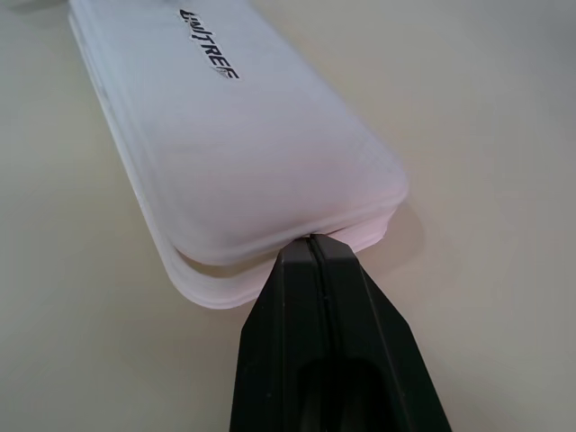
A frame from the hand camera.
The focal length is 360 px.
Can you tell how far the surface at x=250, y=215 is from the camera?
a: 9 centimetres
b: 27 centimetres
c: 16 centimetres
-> a
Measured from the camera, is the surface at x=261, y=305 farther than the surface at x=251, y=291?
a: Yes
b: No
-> b
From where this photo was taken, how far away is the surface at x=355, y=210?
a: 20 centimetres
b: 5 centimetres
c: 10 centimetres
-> c
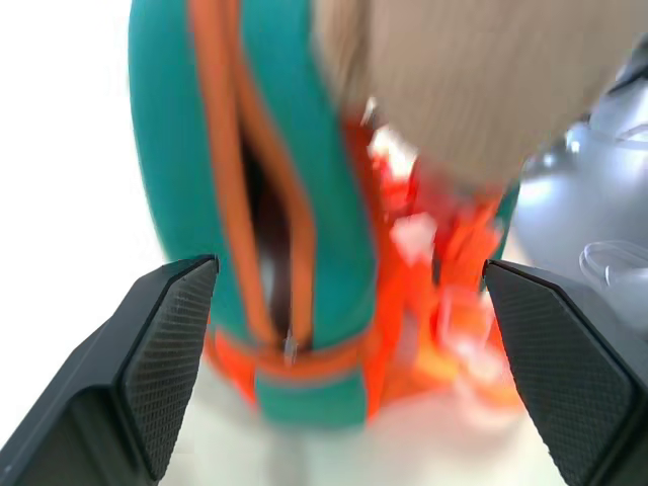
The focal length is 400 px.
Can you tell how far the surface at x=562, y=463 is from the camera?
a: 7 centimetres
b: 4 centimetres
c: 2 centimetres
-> a
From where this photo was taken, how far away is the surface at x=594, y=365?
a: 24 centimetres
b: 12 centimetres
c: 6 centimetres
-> c
